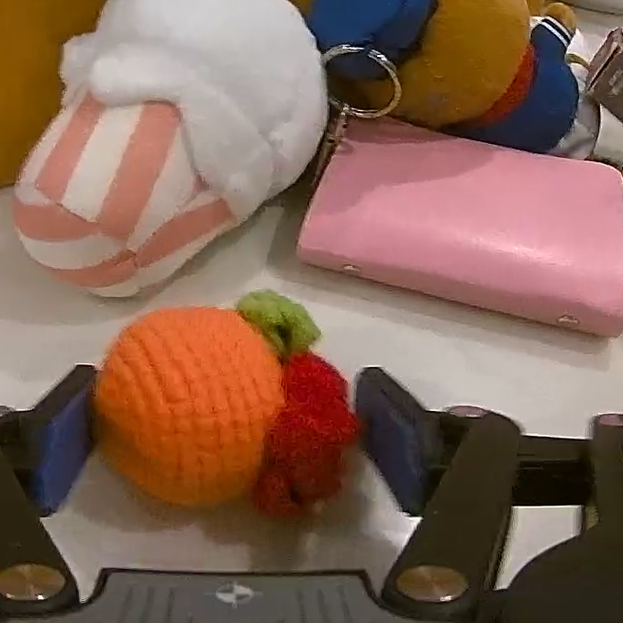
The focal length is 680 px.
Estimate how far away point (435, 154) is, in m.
0.20
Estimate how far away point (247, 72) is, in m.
0.17
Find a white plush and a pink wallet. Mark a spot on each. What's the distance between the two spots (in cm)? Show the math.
White plush: pixel (178, 118), depth ≈ 16.5 cm
Pink wallet: pixel (471, 230), depth ≈ 18.0 cm
Gap across the image ≈ 8.3 cm
Depth gap = 18.0 − 16.5 = 1.5 cm
Distance = √(gap across the image² + depth gap²) = √(8.3² + 1.5²) = 8.4 cm
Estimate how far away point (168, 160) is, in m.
0.16
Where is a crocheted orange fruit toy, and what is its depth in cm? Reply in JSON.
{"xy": [195, 414], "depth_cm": 11.7}
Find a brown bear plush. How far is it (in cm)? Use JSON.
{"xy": [463, 36], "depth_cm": 19.1}
